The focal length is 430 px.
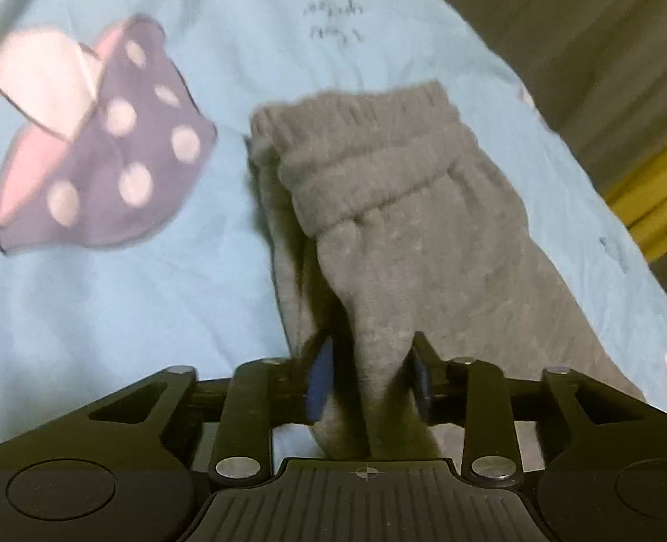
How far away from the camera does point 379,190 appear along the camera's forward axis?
0.15m

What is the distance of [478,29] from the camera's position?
43.13 inches

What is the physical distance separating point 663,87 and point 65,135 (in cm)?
125.1

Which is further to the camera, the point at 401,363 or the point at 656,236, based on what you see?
the point at 656,236

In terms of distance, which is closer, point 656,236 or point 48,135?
point 48,135

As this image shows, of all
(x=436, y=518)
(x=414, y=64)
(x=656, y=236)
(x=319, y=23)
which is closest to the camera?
(x=436, y=518)

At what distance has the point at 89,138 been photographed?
0.15 metres

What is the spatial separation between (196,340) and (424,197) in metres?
0.11

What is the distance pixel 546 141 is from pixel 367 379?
449mm

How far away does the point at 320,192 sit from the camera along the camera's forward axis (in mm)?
144

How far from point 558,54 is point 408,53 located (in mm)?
936

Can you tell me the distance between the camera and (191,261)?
0.544ft

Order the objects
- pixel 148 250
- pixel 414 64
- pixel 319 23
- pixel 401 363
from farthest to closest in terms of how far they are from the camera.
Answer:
pixel 414 64 → pixel 319 23 → pixel 148 250 → pixel 401 363

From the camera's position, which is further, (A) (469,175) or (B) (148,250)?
(A) (469,175)

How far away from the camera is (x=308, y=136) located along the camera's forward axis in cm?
15.3

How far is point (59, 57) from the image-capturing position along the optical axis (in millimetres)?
158

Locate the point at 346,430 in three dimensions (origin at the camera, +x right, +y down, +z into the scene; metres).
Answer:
(0.004, 0.058, 0.150)

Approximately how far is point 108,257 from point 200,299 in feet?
0.13

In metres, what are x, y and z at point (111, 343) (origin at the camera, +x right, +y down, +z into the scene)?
(-0.078, 0.026, 0.136)

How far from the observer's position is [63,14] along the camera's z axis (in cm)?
17.1

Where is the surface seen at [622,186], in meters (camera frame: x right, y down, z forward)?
(0.801, -0.222, 0.991)

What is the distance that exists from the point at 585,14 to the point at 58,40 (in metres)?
1.23

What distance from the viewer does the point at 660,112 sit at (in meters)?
0.84
